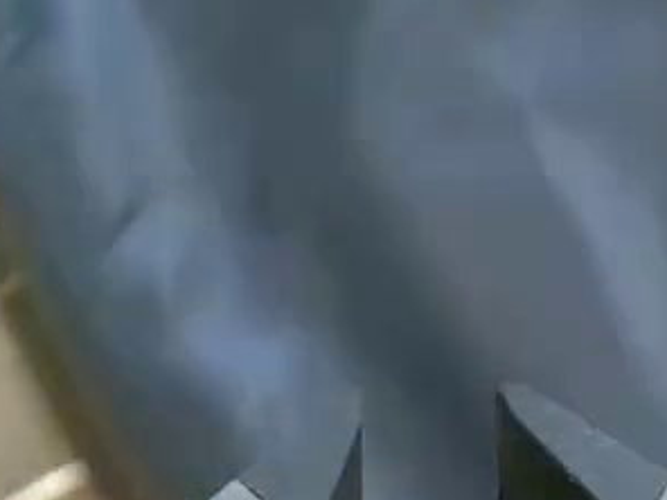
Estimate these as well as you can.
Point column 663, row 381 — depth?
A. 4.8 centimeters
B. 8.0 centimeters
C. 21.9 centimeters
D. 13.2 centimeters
C. 21.9 centimeters
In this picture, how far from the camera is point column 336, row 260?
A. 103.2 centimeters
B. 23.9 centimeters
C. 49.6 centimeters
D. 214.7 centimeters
B. 23.9 centimeters
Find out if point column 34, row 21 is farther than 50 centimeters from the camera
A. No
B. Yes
A. No
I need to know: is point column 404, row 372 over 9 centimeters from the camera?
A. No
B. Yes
B. Yes
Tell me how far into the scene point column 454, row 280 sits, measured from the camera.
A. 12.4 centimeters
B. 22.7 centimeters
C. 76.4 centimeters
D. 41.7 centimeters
B. 22.7 centimeters
